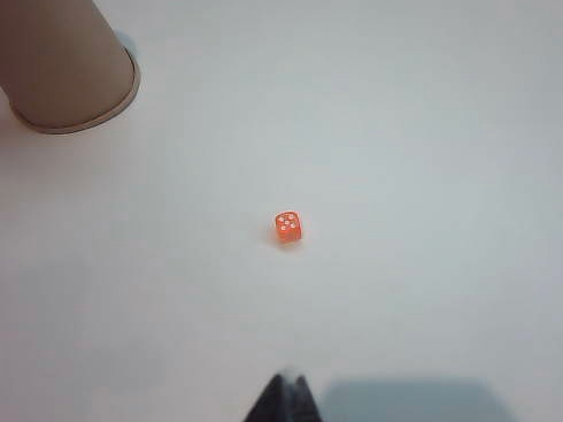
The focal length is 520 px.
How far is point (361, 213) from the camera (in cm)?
27.8
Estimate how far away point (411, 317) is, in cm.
25.1
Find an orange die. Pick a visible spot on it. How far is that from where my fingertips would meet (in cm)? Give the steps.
Where the fingertips would meet: pixel (288, 376), depth: about 9.6 cm
Orange die: pixel (286, 221), depth: about 26.4 cm
Forward = object depth - fingertip depth = 26.4 - 9.6 = 16.8 cm
Right of the fingertips: about -1.7 cm
Down from the fingertips: about -1.3 cm
Distance = sqrt(forward^2 + right^2 + down^2) = sqrt(16.8^2 + (-1.7)^2 + (-1.3)^2) = 16.9 cm
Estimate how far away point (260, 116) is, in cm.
31.1
